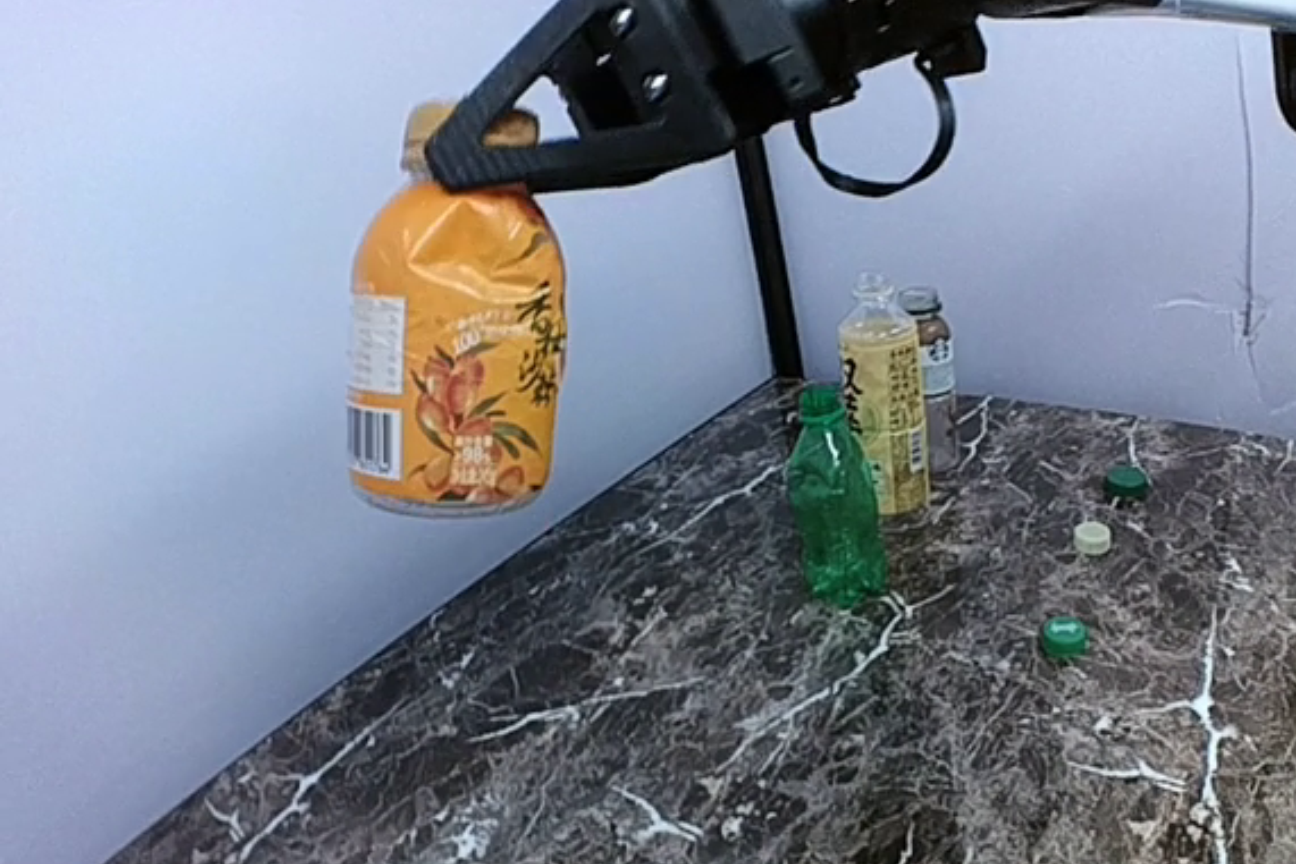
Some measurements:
[INFO] grip width for the green bottle at pixel <829, 479>: 2.2 inches
[INFO] the orange bottle at pixel <457, 273> camera range: 7.5 inches
[INFO] lens-to-green cap at pixel <1067, 638> distance: 18.3 inches
